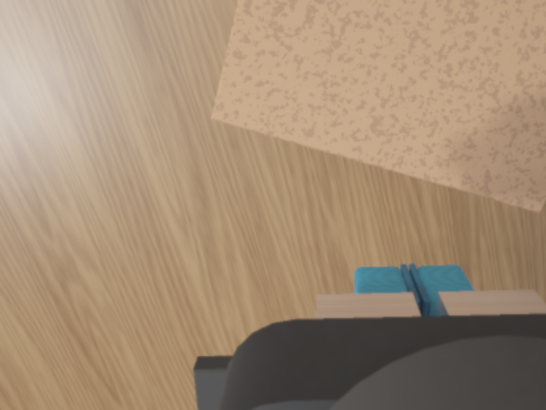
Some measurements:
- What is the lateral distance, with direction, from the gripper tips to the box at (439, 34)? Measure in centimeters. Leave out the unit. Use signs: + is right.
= 1.7
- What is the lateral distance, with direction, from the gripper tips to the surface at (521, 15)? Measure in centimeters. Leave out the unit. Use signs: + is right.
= 4.7
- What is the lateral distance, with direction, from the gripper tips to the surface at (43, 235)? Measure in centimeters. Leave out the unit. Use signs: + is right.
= -15.0
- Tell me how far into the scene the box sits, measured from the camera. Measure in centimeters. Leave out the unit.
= 20.2
